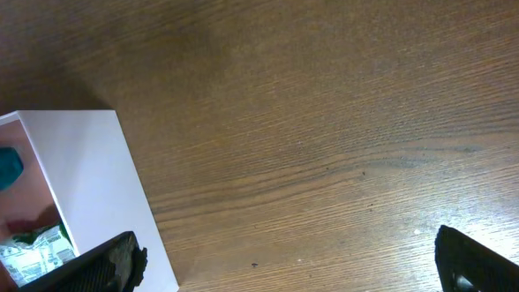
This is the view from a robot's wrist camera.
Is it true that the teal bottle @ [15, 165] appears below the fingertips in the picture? No.
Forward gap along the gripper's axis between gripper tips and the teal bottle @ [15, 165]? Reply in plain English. Around 17 centimeters to go.
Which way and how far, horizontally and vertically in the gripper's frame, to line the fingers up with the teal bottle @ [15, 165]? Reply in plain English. It's 26 centimeters left and 7 centimeters down in the gripper's frame.
